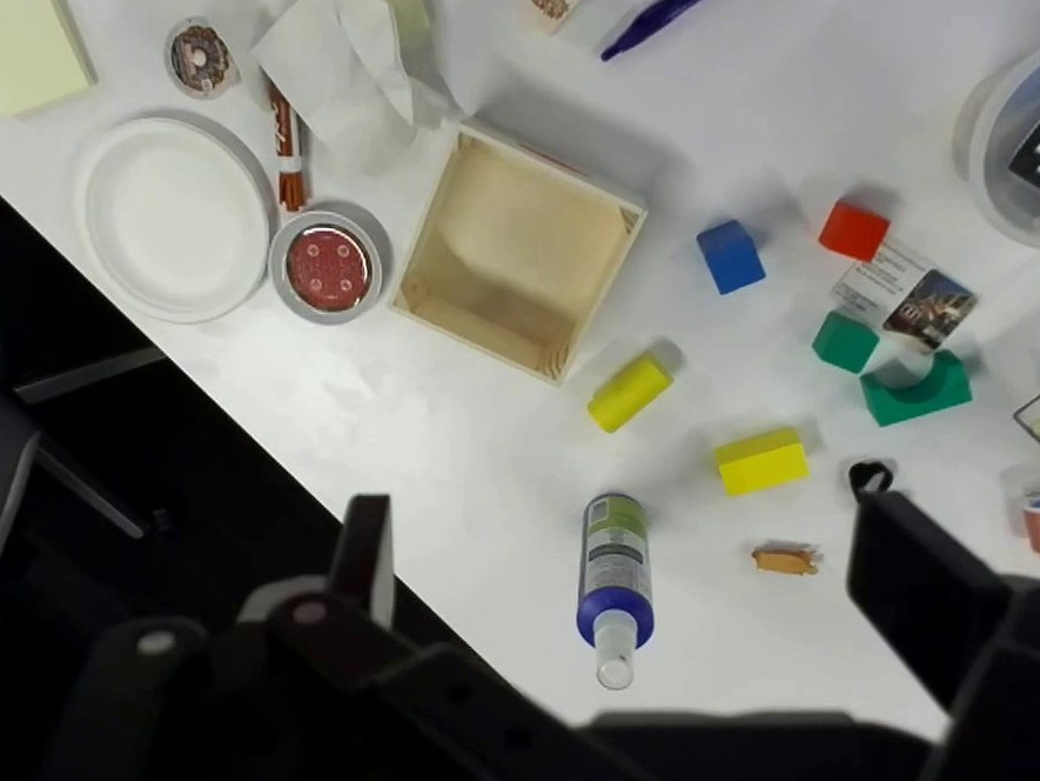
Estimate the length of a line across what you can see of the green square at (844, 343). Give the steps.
Actual size ≈ 3.7 cm
Opposite edges: (819, 330), (870, 356)
Apparent size = sqrt((870 - 819)^2 + (356 - 330)^2) = 57 px
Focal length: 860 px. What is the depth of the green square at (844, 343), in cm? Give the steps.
Depth = focal length * actual size / apparent size = 860 * 3.7 / 57 = 55.8 cm
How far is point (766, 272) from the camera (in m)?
0.60
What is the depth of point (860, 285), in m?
0.59
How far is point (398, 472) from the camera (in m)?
0.71
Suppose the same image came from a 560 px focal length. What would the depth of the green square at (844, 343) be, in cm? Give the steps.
Depth = focal length * actual size / apparent size = 560 * 3.7 / 57 = 36.4 cm
